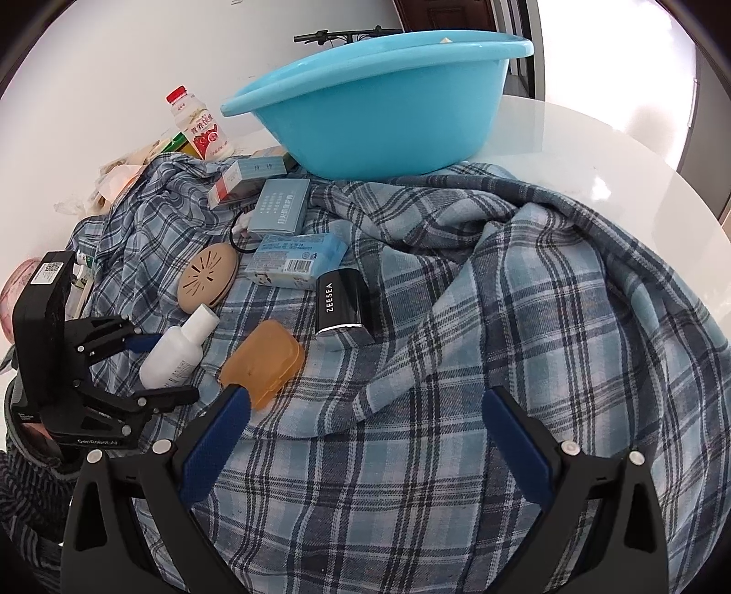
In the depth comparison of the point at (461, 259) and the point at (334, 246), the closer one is the point at (461, 259).
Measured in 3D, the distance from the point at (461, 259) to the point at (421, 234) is 31 mm.
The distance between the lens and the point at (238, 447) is 161 mm.
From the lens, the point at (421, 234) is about 164 mm away.
